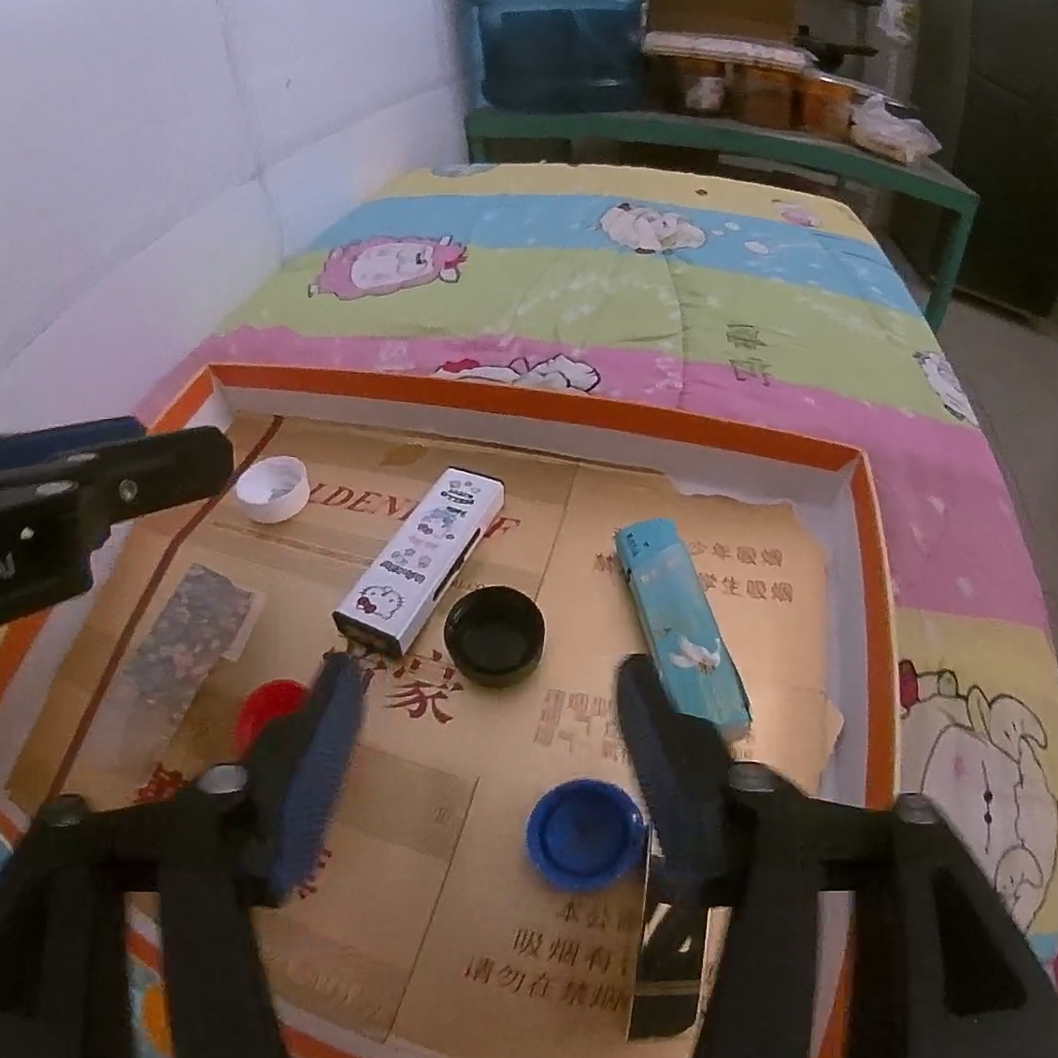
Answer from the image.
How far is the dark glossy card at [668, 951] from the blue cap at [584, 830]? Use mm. About 42 mm.
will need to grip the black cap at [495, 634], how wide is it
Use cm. About 3.0 cm.
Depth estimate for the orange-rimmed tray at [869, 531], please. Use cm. About 16.8 cm.
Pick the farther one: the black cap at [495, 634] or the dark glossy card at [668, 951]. The black cap.
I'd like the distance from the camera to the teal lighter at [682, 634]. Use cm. About 16.5 cm.
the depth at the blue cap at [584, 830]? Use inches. About 5.4 in.
